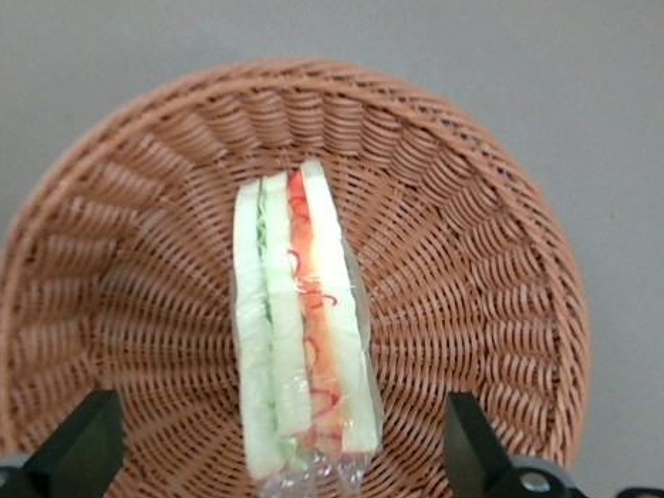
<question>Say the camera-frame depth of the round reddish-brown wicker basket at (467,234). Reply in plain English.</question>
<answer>I'd say 30.4 cm.</answer>
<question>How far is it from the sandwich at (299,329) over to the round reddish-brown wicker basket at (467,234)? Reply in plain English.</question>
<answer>12.7 cm or so.</answer>
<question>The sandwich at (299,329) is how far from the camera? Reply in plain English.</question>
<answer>That's 22.1 cm.</answer>
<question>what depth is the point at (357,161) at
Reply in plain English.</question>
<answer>Close to 30.5 cm.</answer>
